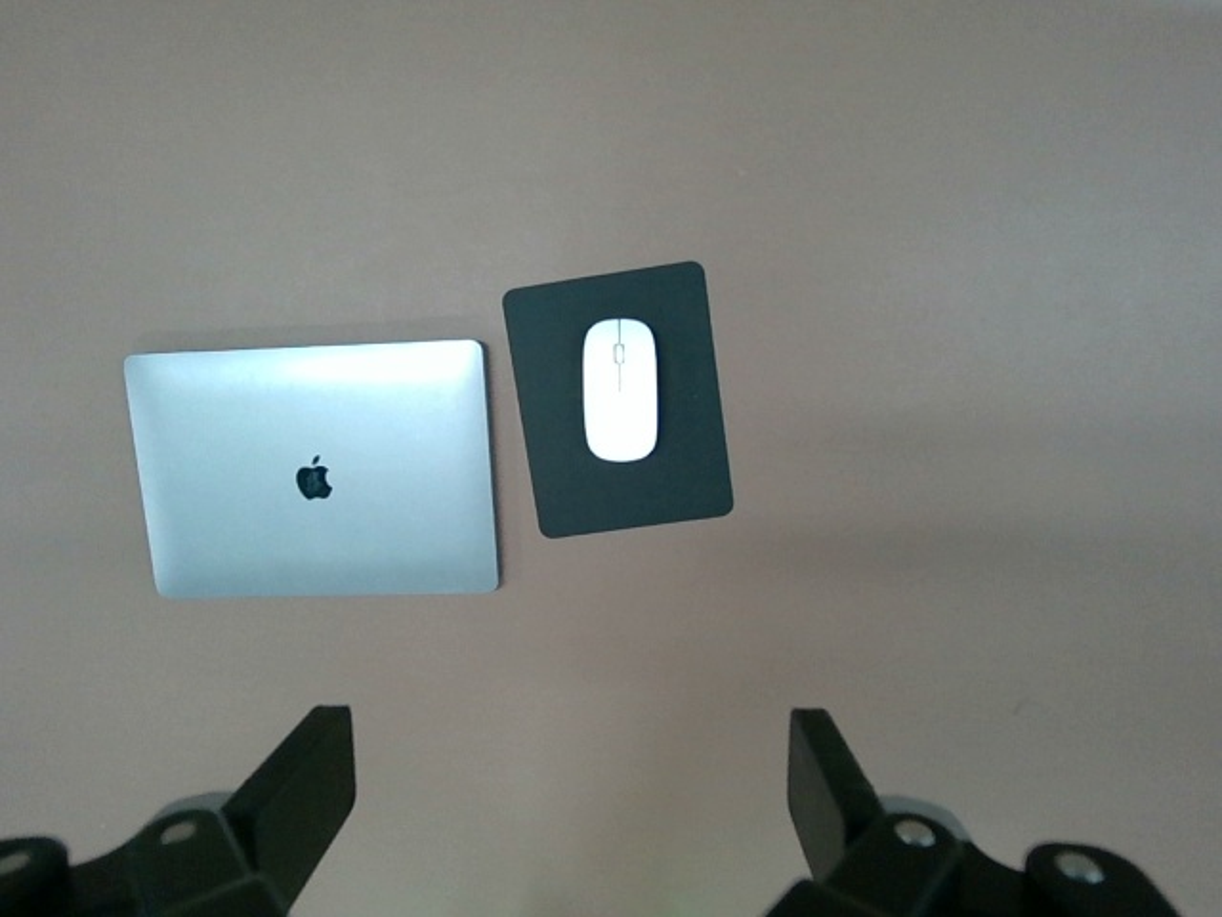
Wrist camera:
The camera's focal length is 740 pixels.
To turn away from the closed silver laptop, should the wrist camera pan right or left?
Answer: right
If this image were shown on a transparent display and viewed from its front, is the white mouse to the left or right of the closed silver laptop?
Answer: right
